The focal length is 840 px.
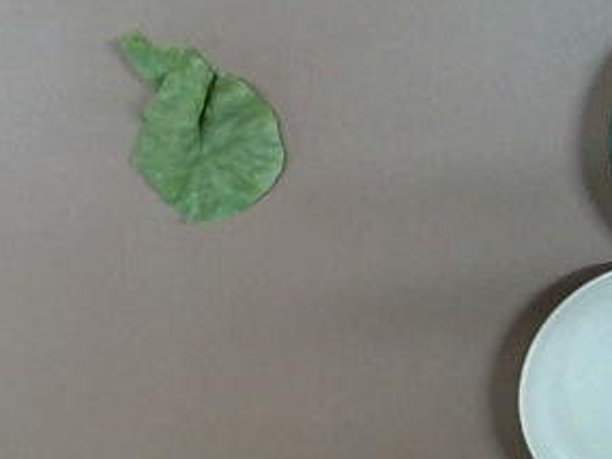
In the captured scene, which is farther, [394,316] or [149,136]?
[394,316]

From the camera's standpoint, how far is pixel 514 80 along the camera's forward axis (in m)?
0.627

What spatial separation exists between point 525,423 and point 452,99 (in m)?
0.243

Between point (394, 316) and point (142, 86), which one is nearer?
point (142, 86)

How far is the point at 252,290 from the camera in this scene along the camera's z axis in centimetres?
62.0

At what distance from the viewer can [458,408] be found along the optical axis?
65.4 cm

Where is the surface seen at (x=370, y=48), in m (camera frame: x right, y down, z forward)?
(0.044, -0.130, 0.609)

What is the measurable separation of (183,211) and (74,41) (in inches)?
5.71

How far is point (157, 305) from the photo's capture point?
2.007 feet

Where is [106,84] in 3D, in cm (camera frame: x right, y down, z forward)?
(-14.3, -10.4, 58.5)

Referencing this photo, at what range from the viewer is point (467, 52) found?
0.619 meters

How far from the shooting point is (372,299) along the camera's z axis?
2.079ft

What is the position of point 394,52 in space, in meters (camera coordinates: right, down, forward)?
(0.061, -0.127, 0.612)

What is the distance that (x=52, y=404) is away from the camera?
2.001ft

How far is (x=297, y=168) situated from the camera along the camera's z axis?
613 millimetres

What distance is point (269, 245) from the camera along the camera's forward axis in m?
0.618

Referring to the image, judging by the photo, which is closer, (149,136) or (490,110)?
(149,136)

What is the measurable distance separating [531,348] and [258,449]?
21.3cm

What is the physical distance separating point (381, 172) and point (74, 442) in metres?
0.307

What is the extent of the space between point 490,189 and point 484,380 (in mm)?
144

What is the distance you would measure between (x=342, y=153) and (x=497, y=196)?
0.387ft
